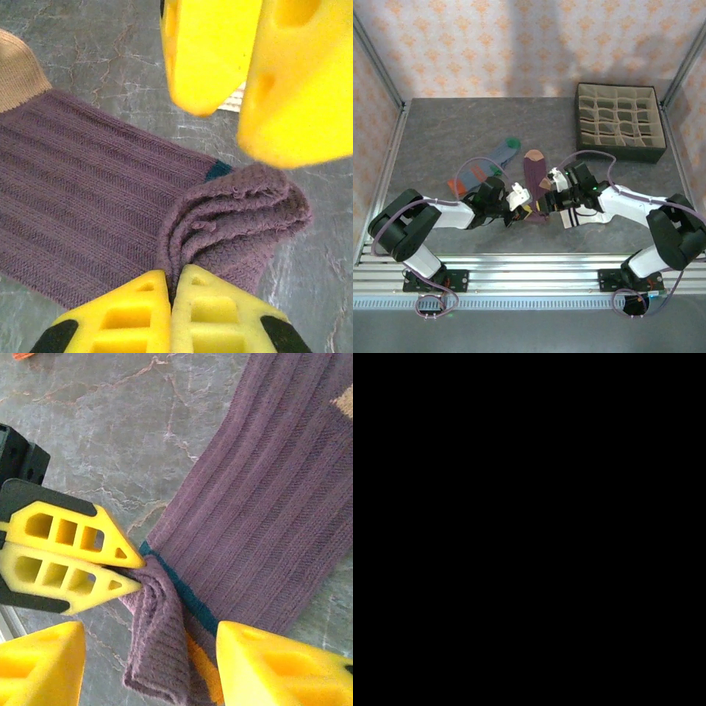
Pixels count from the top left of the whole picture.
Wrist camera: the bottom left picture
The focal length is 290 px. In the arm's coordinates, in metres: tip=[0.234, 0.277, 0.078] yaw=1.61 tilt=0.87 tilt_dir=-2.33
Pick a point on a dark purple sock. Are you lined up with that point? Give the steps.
Dark purple sock: at (279, 485)
Going straight down, the gripper lands at: (232, 611)
Offset right in the picture ≈ 0.026 m
Offset up in the picture ≈ 0.058 m
Picture right, in the arm's axes = (cos(yaw), sin(yaw)) = (cos(1.61), sin(1.61)) = (-0.039, 0.999)
Picture up, in the arm's axes = (-sin(yaw), cos(yaw)) = (-0.999, -0.039)
Move = offset right * picture right + offset up * picture up = 0.026 * (-0.039, 0.999) + 0.058 * (-0.999, -0.039) = (-0.059, 0.024) m
New position = tip + move = (0.234, 0.277) + (-0.059, 0.024) = (0.175, 0.301) m
Distance to move = sqrt((-0.059)^2 + 0.024^2) = 0.064 m
Lined up (within 0.02 m)? 0.064 >= 0.02, so no
